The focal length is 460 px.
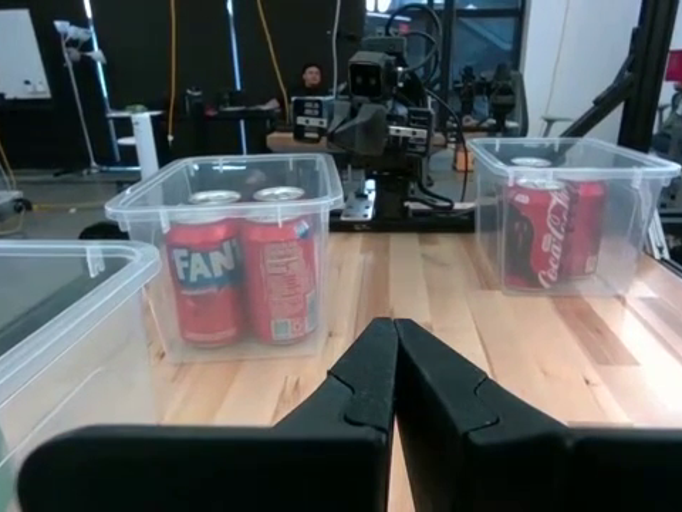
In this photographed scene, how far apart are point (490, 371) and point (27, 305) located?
32.2 cm

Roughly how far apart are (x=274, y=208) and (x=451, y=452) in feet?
0.90

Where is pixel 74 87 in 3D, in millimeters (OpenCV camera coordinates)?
(-1795, -1134, 3130)

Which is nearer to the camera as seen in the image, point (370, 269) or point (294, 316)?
point (294, 316)

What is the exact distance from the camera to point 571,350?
0.36 metres

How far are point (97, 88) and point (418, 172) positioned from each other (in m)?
3.21

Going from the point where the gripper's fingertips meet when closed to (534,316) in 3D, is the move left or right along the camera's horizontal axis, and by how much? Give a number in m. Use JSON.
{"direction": "right", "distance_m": 0.162}

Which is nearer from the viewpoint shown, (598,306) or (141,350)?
(141,350)

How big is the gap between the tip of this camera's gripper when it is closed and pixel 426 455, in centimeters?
3.7

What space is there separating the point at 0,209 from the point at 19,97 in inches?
30.38

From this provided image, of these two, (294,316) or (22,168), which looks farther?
(22,168)

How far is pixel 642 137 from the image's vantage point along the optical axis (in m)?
0.65

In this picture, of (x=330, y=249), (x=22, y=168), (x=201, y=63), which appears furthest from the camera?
(x=22, y=168)

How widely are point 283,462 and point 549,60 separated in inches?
142.87

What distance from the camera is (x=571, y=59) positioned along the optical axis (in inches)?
120.95

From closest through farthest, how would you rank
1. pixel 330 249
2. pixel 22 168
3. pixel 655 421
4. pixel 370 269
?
pixel 655 421, pixel 370 269, pixel 330 249, pixel 22 168

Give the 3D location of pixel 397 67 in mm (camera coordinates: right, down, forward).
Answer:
(66, -219, 536)

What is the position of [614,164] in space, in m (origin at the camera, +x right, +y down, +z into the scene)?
(0.276, -0.092, 0.455)

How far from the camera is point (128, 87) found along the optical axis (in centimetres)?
301.8

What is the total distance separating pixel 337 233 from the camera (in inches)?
23.75

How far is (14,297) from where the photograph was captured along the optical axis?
295mm

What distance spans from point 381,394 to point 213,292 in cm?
29.8

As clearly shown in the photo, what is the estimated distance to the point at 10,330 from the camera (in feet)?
0.98

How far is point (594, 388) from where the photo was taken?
31.9 cm

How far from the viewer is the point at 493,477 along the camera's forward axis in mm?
49

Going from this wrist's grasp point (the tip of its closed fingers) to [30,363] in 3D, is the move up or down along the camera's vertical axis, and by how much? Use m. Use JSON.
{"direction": "down", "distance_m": 0.022}

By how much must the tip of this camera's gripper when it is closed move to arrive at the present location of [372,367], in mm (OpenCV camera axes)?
(-7, -1, -32)
